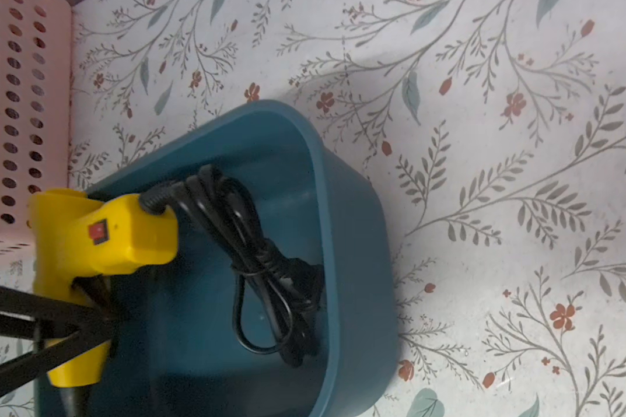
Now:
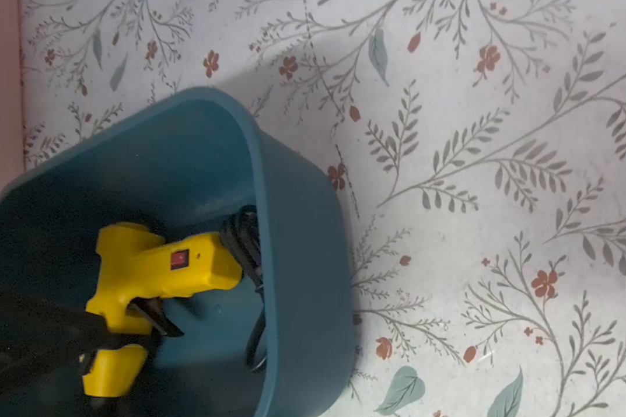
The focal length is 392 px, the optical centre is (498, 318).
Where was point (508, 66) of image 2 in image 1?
[533, 113]
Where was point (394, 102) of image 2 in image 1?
[425, 140]
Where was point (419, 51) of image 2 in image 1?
[450, 94]
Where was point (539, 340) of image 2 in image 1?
[556, 370]
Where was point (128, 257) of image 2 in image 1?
moved
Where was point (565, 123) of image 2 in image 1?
[585, 168]
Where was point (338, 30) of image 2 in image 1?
[374, 70]
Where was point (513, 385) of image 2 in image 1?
[530, 411]
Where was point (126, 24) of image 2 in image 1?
[173, 55]
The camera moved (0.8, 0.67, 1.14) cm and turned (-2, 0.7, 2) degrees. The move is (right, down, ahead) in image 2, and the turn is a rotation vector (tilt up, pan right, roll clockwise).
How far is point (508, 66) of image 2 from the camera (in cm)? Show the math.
Same point in image 1: (533, 113)
Lens distortion: small, but non-square pixels can throw off triangulation
Depth ≈ 20.1 cm
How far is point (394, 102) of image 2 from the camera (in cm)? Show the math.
Same point in image 1: (425, 140)
Lens distortion: small, but non-square pixels can throw off triangulation
Depth ≈ 22.4 cm
